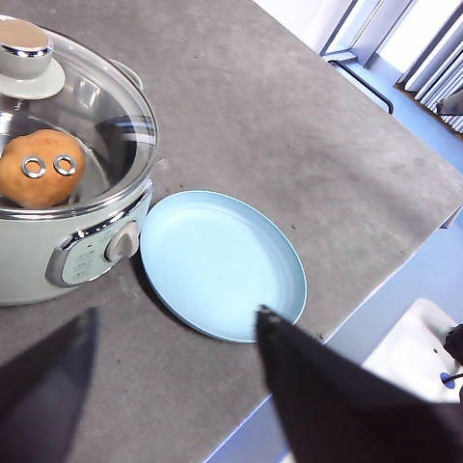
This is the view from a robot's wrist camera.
The left-right offset of the orange-brown potato near [39, 171] with respect to the end effector is 11.4 cm left.
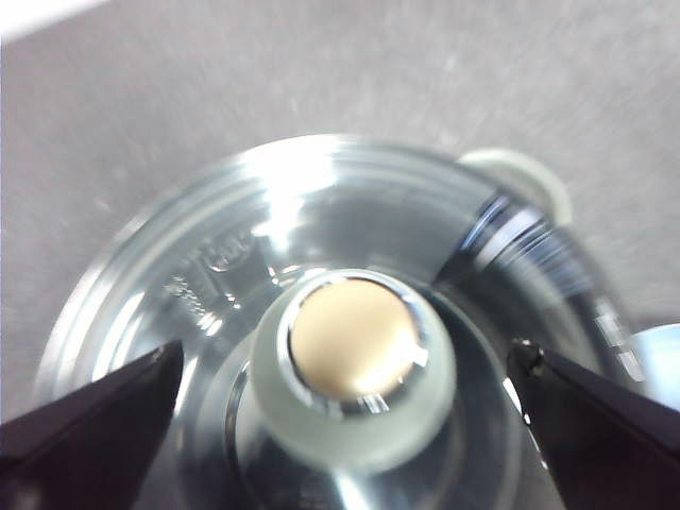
The left-right offset of the knob with respect to the end effector is 0.3 cm right.
